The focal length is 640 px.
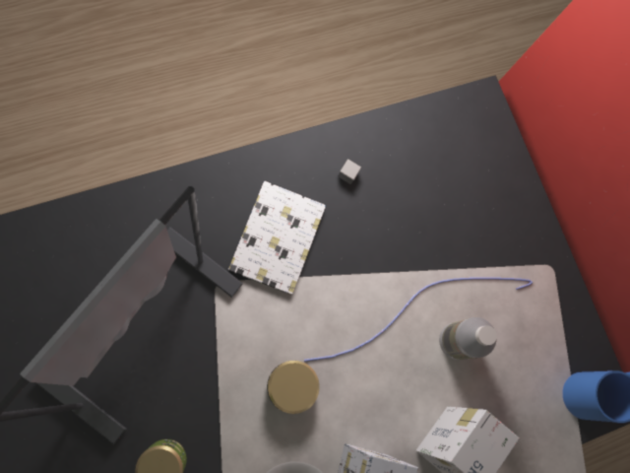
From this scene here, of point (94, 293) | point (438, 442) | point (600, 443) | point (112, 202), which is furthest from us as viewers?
point (600, 443)

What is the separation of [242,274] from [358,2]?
1306 mm

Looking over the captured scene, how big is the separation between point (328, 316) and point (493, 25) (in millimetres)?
1438

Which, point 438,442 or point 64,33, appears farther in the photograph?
point 64,33

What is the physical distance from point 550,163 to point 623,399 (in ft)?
1.51

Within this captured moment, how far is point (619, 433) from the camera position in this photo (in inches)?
74.34

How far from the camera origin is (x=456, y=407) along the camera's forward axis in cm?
107.3

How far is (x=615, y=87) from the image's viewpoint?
41.10 inches

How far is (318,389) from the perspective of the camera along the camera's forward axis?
105.8 cm

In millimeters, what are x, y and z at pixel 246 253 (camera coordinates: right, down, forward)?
(-118, 30, 1113)

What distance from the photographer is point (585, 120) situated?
113.9 cm

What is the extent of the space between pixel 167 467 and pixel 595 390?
26.97 inches

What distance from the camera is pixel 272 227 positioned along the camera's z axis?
3.708 feet

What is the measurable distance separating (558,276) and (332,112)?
0.99 meters

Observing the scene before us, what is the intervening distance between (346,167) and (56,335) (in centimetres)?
64.8

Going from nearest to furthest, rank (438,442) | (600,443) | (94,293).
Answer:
(94,293) < (438,442) < (600,443)

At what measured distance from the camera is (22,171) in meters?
1.81

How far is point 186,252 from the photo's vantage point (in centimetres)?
109.8

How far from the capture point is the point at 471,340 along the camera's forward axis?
1.03 meters

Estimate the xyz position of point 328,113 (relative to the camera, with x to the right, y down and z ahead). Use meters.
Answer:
(0.041, -0.377, 1.981)

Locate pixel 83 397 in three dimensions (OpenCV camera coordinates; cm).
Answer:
(-36.8, 25.5, 102.3)

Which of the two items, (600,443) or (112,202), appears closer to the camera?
(112,202)

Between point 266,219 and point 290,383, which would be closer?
point 290,383
